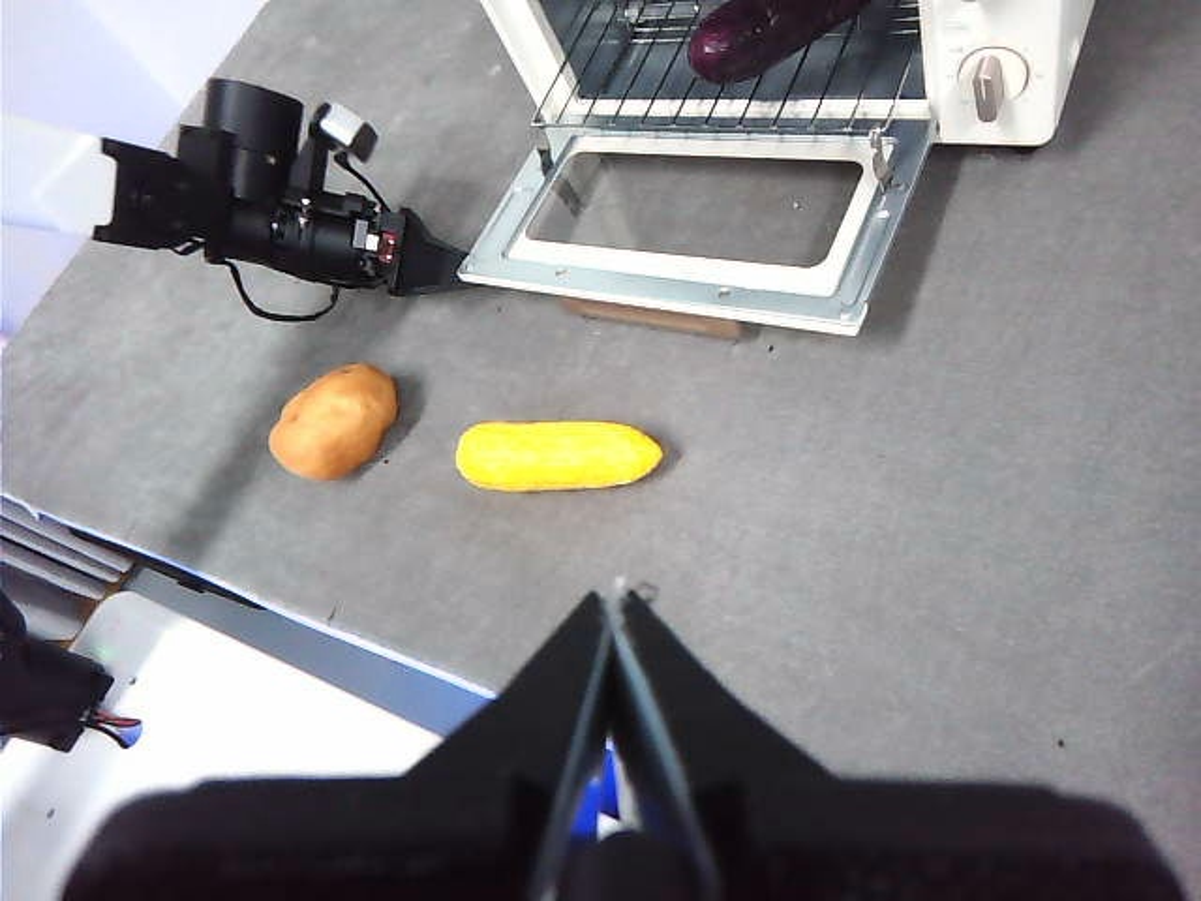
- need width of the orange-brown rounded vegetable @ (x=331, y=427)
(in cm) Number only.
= 6.4
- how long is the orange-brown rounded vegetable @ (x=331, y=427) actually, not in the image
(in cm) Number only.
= 9.3
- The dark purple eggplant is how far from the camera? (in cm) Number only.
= 50.1
